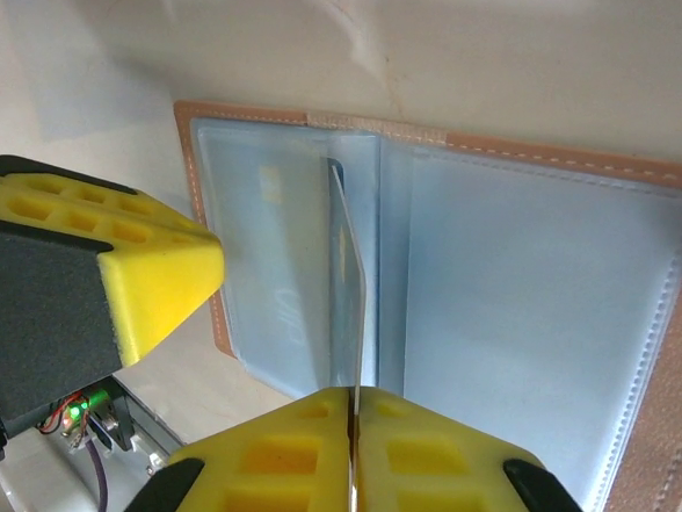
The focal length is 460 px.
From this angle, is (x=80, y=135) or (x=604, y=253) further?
(x=80, y=135)

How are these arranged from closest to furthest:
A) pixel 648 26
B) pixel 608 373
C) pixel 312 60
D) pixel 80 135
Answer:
pixel 648 26 < pixel 608 373 < pixel 312 60 < pixel 80 135

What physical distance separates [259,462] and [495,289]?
0.210ft

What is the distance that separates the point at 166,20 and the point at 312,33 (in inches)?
2.58

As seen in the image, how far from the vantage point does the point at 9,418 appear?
0.121 metres

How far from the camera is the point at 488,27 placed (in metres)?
0.085

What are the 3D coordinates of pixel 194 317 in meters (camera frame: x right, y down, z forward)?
(-0.070, 0.029, 0.219)

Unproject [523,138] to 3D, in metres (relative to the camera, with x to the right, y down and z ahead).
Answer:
(0.036, -0.023, 0.088)

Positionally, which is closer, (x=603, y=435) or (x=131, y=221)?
(x=603, y=435)

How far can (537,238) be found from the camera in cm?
9.4

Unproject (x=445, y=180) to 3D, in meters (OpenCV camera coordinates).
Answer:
(0.024, -0.017, 0.103)

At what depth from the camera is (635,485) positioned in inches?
3.93

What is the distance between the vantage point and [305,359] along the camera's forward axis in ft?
0.522

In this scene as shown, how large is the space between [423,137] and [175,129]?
10.5 centimetres

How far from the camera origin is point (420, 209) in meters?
0.110

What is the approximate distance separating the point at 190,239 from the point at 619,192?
0.110 m

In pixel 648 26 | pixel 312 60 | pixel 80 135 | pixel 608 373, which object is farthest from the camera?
pixel 80 135

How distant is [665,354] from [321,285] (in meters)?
0.086

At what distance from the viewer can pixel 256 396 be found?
0.205 meters

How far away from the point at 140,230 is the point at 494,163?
9.6 cm

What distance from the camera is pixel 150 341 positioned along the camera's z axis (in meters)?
0.127

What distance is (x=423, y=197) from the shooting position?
10.8 centimetres

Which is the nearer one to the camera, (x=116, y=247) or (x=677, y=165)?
(x=677, y=165)
